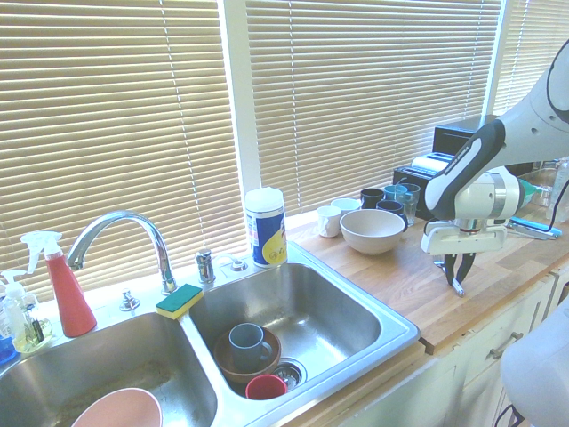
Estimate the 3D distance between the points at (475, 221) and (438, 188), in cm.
17.5
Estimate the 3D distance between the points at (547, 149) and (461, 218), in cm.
22.6
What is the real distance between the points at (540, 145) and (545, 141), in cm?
0.9
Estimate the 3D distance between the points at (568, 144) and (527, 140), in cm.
4.7
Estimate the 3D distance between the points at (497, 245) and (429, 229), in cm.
17.7
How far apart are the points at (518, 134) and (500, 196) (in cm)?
18.7
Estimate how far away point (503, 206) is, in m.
0.671
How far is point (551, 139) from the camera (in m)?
0.484
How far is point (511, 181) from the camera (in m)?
0.672
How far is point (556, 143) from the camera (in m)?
0.486
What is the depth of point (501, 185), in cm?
67.0
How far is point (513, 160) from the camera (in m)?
0.541
